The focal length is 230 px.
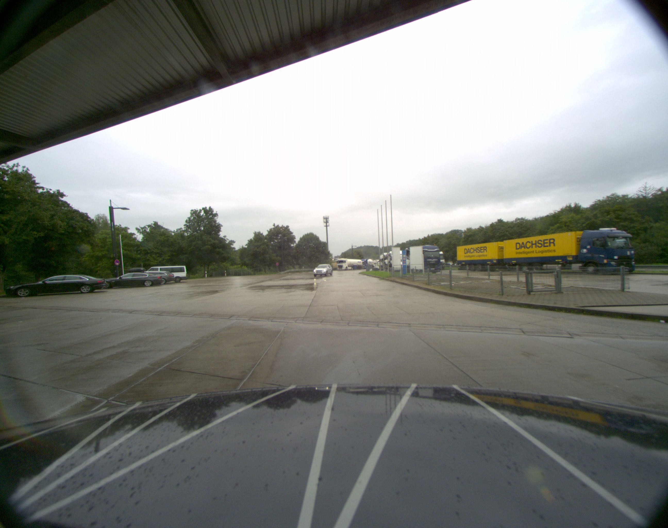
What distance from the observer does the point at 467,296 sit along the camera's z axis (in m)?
9.90

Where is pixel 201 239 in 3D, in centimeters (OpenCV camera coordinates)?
(-2333, -479, 4094)

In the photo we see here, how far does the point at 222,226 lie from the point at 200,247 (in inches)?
283

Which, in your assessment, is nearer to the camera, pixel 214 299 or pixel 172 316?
pixel 172 316

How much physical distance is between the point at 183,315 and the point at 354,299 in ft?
22.7

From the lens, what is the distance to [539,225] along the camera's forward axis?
135 ft

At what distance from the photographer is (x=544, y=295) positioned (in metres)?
8.87

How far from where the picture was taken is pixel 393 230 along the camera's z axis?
95.3 feet

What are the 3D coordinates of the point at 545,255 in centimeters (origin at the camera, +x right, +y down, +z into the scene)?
(2184, -118, 2432)

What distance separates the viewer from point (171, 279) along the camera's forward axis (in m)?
25.6

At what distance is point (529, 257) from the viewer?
26.1m

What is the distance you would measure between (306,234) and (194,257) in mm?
31614

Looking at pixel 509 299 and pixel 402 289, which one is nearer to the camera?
pixel 509 299

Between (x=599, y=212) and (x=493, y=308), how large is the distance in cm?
4673

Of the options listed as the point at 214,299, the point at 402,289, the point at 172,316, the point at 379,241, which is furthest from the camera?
the point at 379,241

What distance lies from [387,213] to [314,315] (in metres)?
26.6

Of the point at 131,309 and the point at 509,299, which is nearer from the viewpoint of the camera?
the point at 509,299

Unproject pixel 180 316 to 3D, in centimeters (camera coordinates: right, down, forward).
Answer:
(-533, 173, 806)

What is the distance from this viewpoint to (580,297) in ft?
27.9

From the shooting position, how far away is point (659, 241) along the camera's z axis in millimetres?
31078

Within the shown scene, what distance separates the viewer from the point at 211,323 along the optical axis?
7166 millimetres

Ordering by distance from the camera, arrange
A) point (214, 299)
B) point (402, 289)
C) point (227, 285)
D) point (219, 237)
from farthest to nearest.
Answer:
point (219, 237) > point (227, 285) > point (402, 289) > point (214, 299)

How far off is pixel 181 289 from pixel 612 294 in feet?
84.0
